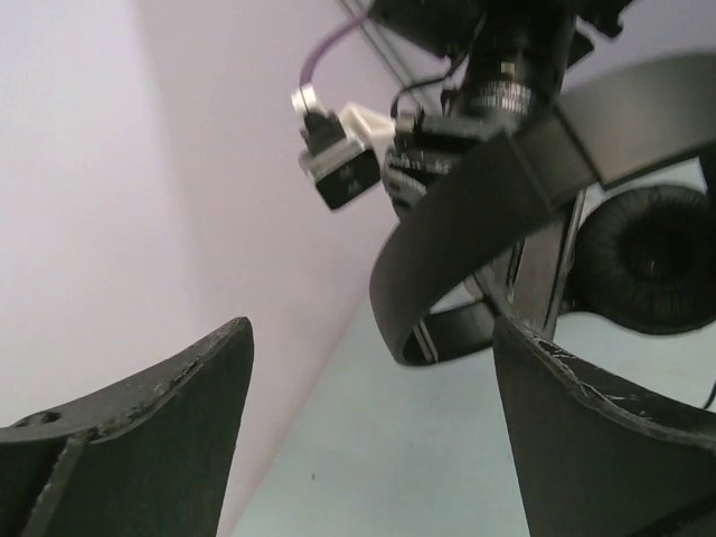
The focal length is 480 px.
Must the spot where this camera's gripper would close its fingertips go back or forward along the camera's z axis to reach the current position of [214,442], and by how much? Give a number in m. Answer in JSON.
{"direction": "back", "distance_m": 0.036}

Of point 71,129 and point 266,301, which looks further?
point 266,301

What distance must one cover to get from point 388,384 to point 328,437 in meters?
0.12

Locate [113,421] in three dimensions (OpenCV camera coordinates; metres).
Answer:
(-0.036, 0.023, 0.072)

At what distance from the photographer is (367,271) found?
887mm

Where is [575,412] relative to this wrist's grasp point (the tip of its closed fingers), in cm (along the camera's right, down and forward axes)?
(3.5, 0.8, -6.4)

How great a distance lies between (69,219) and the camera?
600mm

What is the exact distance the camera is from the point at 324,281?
0.83 m

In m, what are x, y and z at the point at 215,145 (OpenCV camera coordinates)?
(-0.207, -0.179, 0.713)

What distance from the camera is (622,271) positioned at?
20.5 centimetres

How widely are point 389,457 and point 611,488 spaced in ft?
1.90

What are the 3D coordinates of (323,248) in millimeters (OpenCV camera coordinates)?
(-57, -33, 829)

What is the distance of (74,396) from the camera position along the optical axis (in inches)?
23.58

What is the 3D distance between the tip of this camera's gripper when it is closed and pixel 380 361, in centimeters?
60.5

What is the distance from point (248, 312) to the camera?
29.19 inches

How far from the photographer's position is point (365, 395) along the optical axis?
71.5 cm

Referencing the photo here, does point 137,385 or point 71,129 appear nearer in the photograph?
point 137,385

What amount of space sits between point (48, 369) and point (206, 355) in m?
0.59

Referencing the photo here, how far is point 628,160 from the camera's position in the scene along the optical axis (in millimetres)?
97

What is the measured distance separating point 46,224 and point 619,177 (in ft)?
2.12

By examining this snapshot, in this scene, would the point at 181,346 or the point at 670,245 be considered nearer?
the point at 670,245

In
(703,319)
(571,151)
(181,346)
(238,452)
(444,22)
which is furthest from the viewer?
(238,452)

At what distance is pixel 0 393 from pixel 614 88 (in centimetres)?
66.9

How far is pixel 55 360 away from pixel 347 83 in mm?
624

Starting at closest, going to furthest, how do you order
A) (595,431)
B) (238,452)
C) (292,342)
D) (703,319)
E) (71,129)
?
(595,431)
(703,319)
(71,129)
(238,452)
(292,342)

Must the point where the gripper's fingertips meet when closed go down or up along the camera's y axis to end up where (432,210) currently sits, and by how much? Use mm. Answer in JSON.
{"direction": "up", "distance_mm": 32}

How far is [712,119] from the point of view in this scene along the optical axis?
0.319 feet
